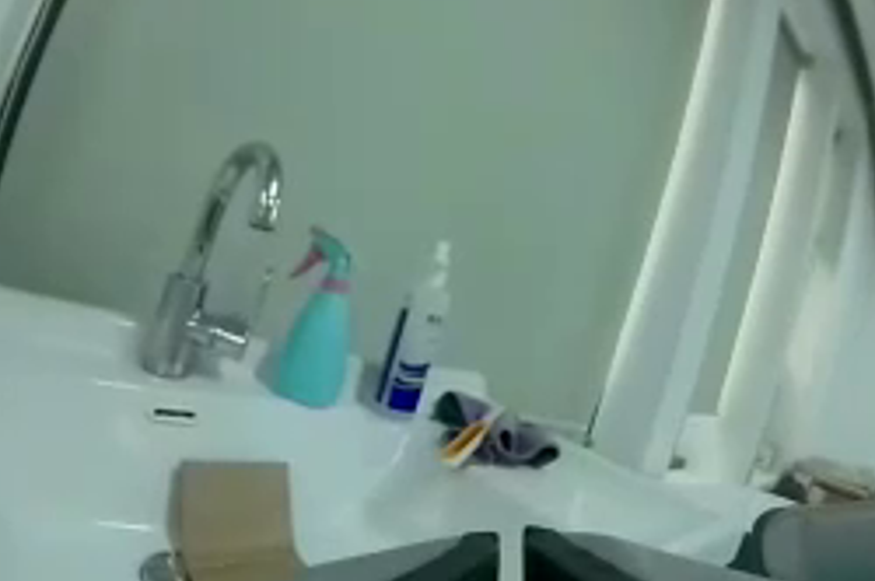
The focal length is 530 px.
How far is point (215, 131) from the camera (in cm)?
73.2
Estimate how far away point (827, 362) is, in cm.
292.2
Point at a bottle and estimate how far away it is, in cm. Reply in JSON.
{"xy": [316, 358], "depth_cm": 58.8}
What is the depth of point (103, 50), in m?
0.60
